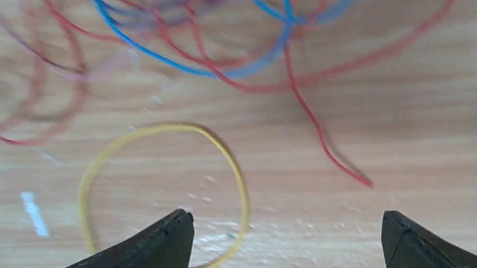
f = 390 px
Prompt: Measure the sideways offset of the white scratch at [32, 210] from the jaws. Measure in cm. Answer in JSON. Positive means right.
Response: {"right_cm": -13.3}

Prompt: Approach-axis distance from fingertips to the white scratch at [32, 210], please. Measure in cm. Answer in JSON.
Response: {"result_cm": 3.8}

